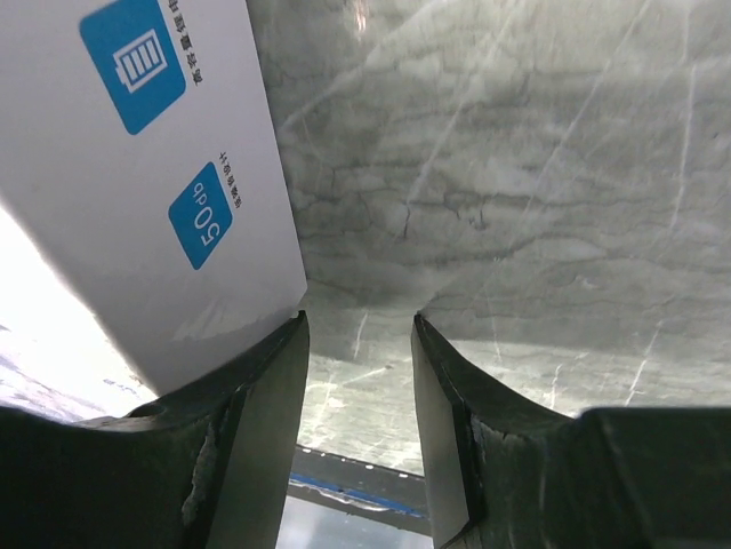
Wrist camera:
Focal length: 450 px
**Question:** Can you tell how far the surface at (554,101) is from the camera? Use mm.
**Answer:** around 84 millimetres

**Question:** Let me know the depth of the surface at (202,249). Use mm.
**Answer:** around 96 millimetres

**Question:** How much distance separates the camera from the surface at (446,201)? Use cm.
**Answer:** around 10.9 centimetres

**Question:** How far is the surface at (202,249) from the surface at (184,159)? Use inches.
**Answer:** around 0.8 inches

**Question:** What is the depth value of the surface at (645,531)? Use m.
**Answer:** around 0.028 metres

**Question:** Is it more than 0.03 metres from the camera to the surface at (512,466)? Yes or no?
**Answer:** yes

